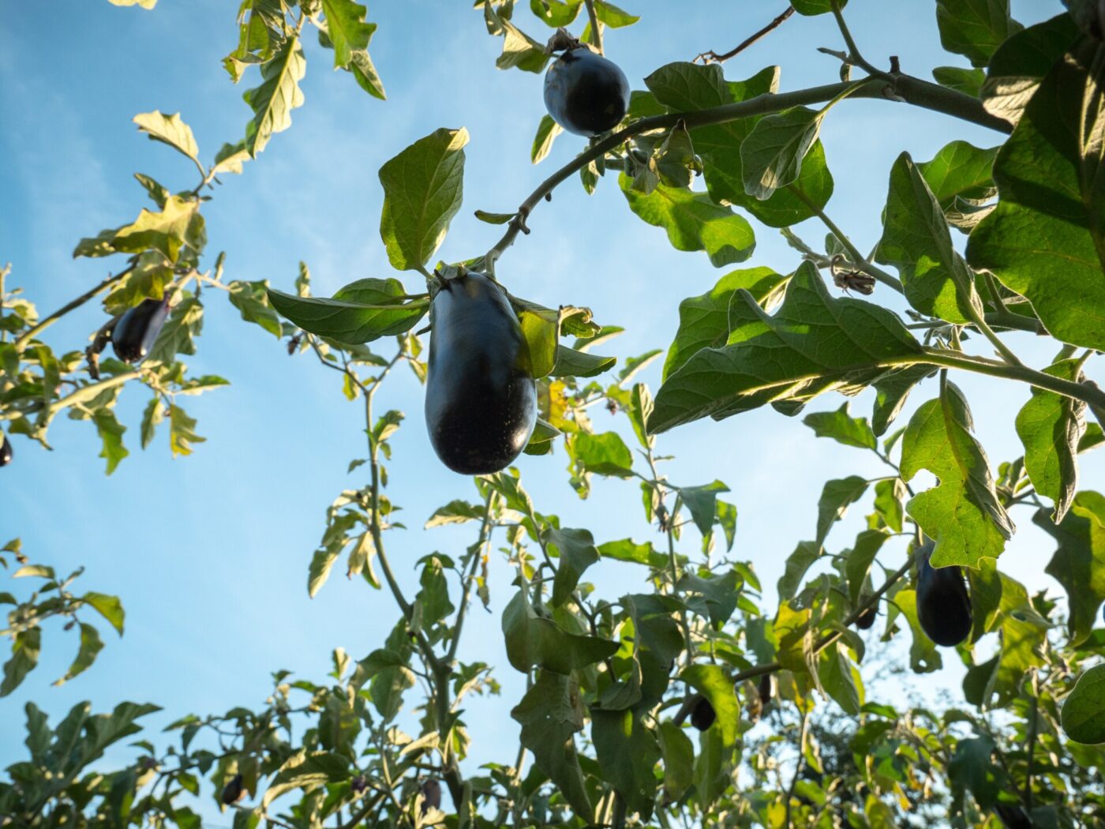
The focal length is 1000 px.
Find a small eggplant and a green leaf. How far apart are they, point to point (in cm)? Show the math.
Small eggplant: at (478, 377), depth ≈ 69.2 cm
Green leaf: at (786, 355), depth ≈ 68.4 cm
Difference across the image ≈ 21.2 cm
Depth difference = 69.2 - 68.4 = 0.8 cm
Distance = √(difference across the image² + depth difference²) = √(21.2² + 0.8²) = 21.2 cm
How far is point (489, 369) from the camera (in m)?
0.70
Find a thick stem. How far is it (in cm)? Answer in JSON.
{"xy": [764, 106], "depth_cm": 77.8}
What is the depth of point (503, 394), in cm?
70.0
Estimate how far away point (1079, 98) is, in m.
0.53
